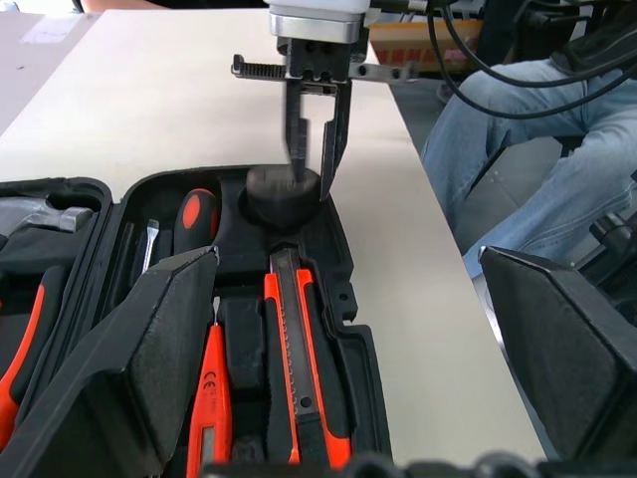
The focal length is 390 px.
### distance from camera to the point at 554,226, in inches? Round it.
32

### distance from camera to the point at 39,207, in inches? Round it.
10

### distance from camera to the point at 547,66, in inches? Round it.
35

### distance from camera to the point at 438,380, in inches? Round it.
8

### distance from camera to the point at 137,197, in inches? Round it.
11

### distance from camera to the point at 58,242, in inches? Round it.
9

